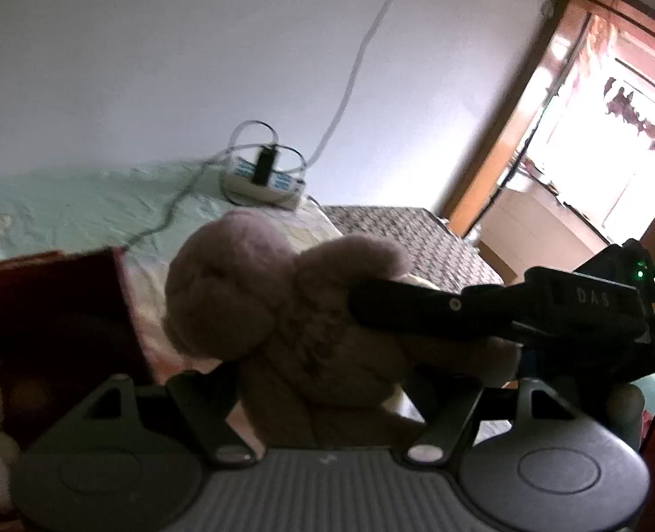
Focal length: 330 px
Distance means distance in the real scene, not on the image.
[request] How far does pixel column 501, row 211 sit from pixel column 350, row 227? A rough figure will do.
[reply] 1.87 metres
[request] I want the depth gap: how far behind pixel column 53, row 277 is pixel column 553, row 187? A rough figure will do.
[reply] 1.67 metres
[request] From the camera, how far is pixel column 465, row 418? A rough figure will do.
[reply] 0.07 metres
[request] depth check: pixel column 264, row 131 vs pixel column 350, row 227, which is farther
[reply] pixel column 350, row 227
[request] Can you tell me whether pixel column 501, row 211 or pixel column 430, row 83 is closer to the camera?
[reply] pixel column 430, row 83
